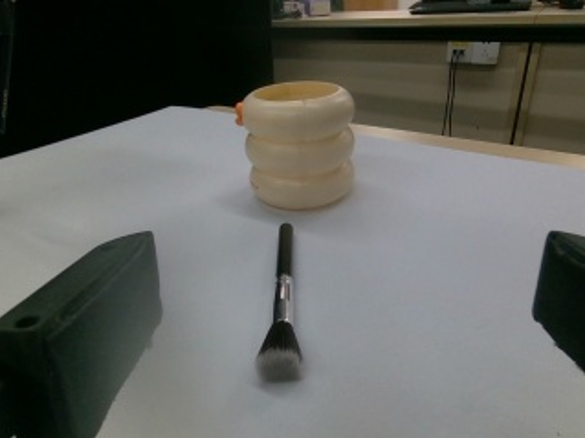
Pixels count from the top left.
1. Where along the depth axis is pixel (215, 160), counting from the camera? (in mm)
498
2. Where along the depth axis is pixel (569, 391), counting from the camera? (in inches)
7.3
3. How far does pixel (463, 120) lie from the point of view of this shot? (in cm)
151.2
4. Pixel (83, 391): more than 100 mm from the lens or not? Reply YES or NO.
NO
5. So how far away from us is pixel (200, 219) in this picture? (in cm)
37.0
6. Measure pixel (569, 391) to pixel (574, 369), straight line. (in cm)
1.6
